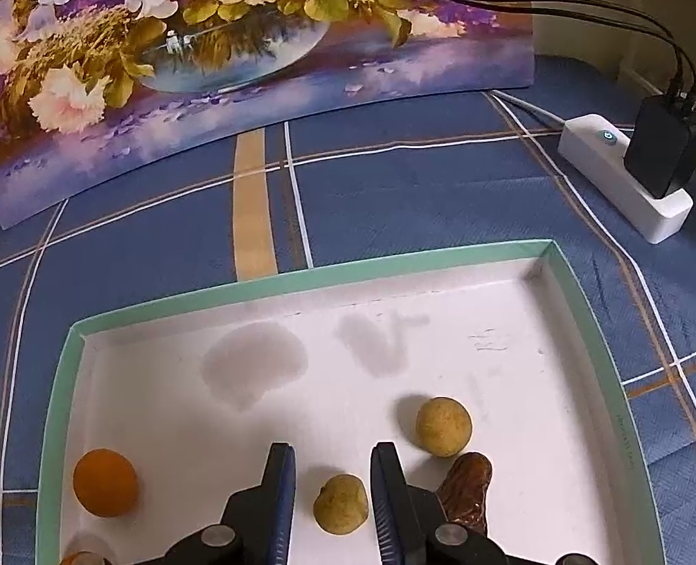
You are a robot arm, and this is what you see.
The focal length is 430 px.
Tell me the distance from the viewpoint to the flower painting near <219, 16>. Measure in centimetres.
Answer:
29.4
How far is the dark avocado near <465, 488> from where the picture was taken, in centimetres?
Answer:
14.9
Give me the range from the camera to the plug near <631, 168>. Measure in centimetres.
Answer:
24.4
